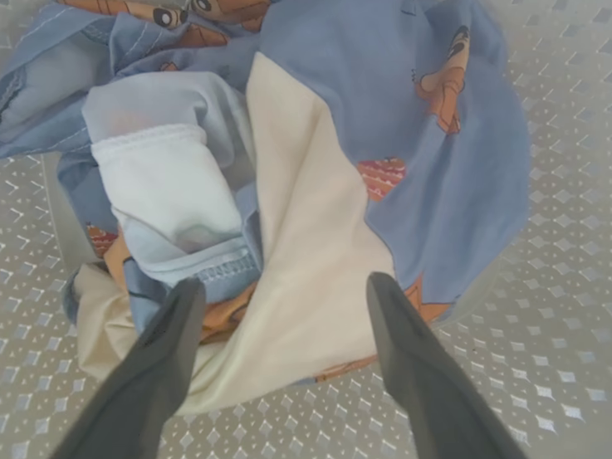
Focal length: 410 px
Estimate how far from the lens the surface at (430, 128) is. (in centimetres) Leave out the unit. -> 14.3
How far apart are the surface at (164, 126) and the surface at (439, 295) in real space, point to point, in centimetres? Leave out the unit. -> 11.2
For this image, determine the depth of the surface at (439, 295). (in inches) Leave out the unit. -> 6.1
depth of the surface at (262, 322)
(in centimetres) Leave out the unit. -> 12.2
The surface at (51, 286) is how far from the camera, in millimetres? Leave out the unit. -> 192
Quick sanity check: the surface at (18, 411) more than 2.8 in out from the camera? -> Yep.
